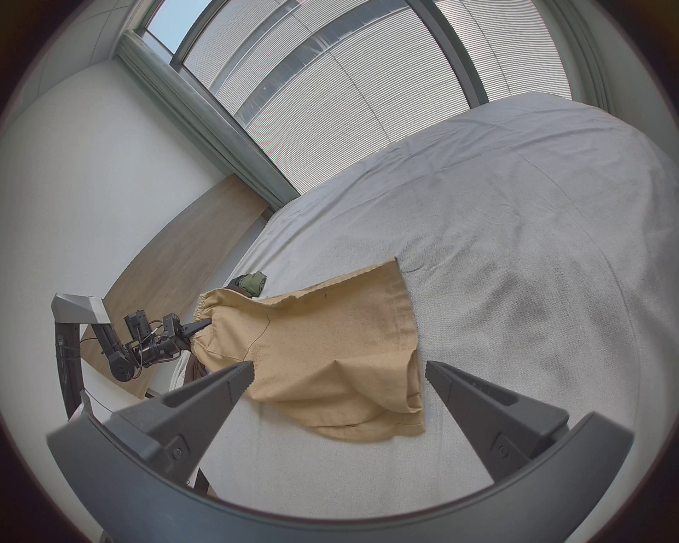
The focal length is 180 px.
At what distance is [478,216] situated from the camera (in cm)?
23.9

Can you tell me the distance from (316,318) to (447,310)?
18.9 cm

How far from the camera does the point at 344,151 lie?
1066 millimetres

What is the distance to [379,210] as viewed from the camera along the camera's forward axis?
17.24 inches

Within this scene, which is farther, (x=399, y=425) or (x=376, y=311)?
(x=376, y=311)

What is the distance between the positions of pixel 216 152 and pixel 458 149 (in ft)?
4.907

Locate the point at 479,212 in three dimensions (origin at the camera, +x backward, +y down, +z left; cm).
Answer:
(-24.3, -9.5, -22.8)

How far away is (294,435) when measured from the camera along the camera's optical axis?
194mm

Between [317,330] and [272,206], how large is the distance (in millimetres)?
1359

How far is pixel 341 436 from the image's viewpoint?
166mm

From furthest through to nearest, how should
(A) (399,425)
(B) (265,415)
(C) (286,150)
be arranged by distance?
(C) (286,150) → (B) (265,415) → (A) (399,425)

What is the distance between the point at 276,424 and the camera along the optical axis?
0.220 meters

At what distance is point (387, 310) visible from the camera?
23.2cm

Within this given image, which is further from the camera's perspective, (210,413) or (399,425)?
(399,425)

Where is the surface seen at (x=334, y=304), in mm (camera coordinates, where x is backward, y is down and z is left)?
(-281, 51, 5)

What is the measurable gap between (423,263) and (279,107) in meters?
1.341

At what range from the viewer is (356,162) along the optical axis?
1.001 metres

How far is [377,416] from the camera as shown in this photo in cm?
16.2

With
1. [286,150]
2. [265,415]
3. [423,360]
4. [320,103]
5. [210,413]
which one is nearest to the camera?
[210,413]

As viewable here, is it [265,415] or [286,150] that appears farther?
[286,150]

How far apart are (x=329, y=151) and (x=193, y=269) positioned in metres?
1.107

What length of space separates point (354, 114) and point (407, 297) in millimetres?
1180

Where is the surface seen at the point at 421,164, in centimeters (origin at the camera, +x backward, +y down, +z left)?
(-47.4, -32.2, -25.1)
